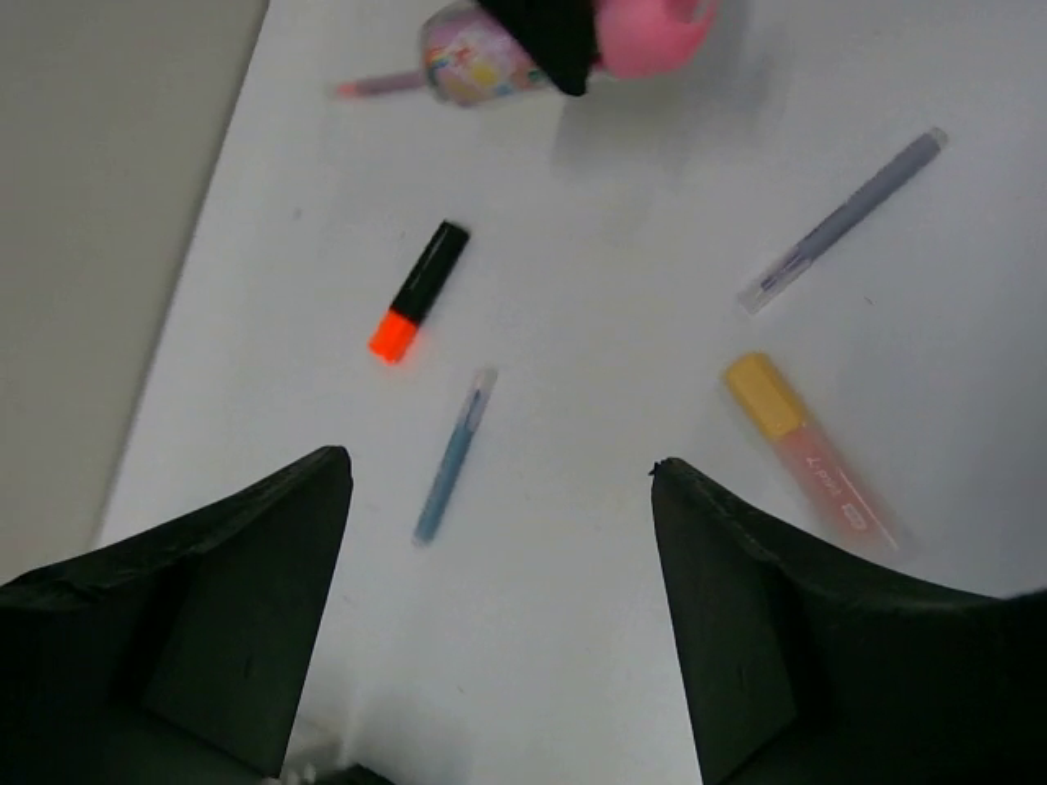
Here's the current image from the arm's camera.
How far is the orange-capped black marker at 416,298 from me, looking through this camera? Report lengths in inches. 17.2 in, roughly.
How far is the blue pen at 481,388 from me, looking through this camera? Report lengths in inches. 16.2 in, roughly.
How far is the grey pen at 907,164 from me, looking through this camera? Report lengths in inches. 12.0 in, roughly.
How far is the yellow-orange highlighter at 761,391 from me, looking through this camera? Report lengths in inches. 12.3 in, roughly.
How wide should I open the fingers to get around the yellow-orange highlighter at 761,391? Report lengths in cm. roughly 2.3 cm
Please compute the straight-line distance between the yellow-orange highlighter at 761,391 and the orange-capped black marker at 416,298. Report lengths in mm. 234 mm
